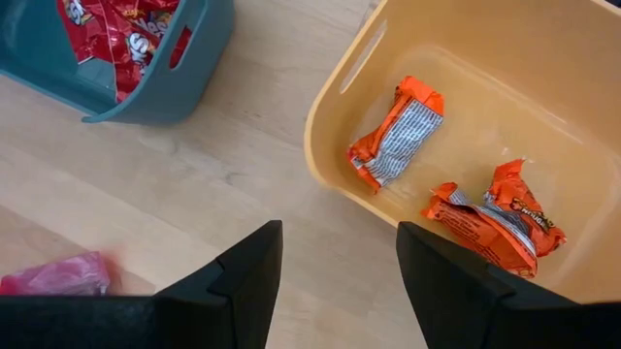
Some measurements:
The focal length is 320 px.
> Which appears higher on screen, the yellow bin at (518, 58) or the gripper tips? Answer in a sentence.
The yellow bin at (518, 58) is higher in the shot.
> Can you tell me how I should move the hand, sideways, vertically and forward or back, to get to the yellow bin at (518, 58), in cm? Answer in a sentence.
Travel 11.8 cm to the right, 5.7 cm up and 11.2 cm forward.
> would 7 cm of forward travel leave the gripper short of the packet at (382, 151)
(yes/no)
yes
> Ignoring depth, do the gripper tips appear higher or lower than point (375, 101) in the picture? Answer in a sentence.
In the picture, the gripper tips appear lower than point (375, 101).
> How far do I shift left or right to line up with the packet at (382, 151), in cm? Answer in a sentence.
That's 3.5 cm to the right.
